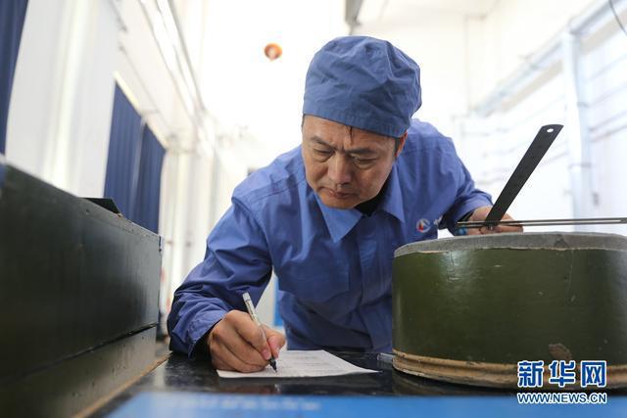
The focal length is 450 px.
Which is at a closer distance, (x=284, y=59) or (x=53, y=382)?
(x=53, y=382)

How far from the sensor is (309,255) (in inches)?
43.2

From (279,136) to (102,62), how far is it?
2113mm

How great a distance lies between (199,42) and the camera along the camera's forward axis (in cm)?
394

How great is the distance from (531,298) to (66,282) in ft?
1.90

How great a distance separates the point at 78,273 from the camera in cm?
55

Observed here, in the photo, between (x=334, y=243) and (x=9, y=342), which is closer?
(x=9, y=342)

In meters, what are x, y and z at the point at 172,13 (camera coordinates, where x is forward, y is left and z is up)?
(2.26, 0.70, 0.98)

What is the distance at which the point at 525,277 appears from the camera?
0.61 meters

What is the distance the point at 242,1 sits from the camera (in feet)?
12.6

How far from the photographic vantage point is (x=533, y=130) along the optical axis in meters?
3.36

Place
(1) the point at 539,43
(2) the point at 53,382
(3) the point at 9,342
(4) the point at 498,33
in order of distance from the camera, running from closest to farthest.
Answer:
1. (3) the point at 9,342
2. (2) the point at 53,382
3. (1) the point at 539,43
4. (4) the point at 498,33

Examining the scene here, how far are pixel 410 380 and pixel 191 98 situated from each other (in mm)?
3217

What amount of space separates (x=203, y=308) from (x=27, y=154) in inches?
62.7

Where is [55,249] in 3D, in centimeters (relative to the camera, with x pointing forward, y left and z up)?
(48, 28, -4)

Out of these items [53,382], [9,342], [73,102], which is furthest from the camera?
[73,102]

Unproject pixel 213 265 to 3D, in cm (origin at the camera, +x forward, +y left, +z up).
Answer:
(106, 24, -13)

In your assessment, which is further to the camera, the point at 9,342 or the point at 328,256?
the point at 328,256

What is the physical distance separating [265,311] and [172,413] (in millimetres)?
3888

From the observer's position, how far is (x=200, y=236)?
4645mm

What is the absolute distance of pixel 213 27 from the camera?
404 cm

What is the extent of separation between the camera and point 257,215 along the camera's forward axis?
1.09 meters

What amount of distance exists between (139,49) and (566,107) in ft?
9.62
